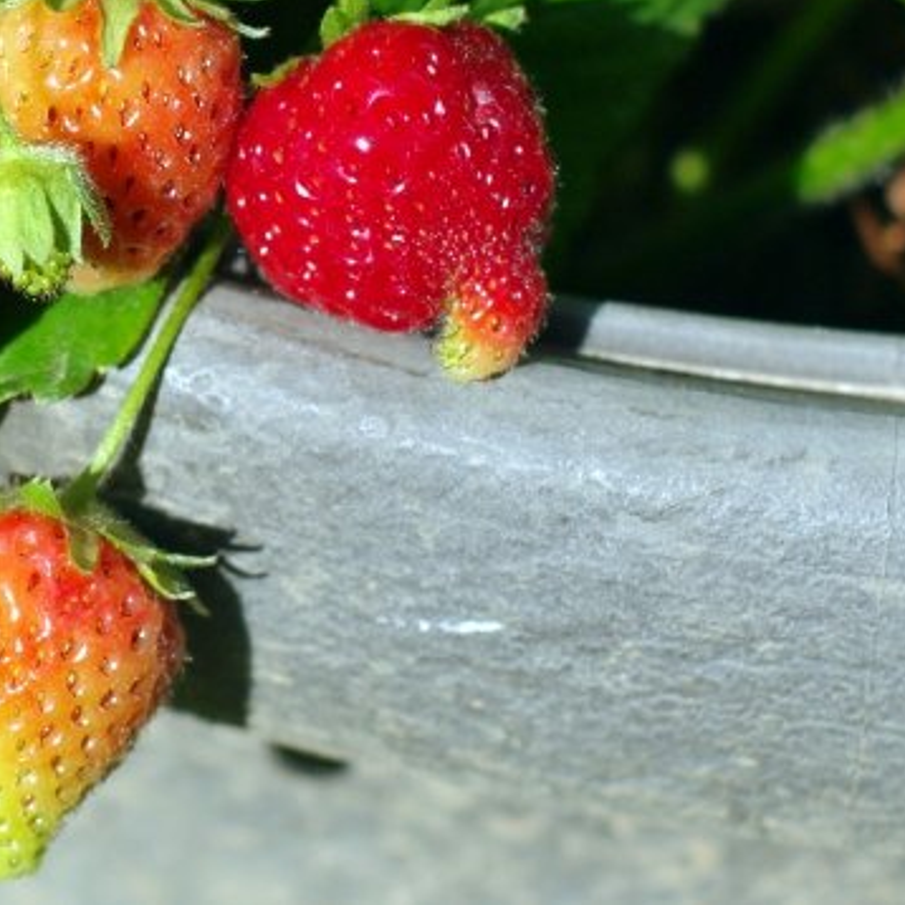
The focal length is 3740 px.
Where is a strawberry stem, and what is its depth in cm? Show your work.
Location: (152, 365)
Endpoints: (74, 506), (228, 221)
Apparent size = √((228 − 74)² + (506 − 221)²) = 324 px
True size ≈ 2.9 cm
Distance from the camera = focal length × true size ÷ apparent size = 3740 × 2.9 ÷ 324 = 33.5 cm
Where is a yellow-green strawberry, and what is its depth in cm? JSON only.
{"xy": [24, 673], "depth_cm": 32.8}
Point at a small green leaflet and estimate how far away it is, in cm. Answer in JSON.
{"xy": [11, 365], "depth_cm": 33.5}
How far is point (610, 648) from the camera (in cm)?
33.6
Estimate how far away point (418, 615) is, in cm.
34.0
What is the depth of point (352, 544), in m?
0.336
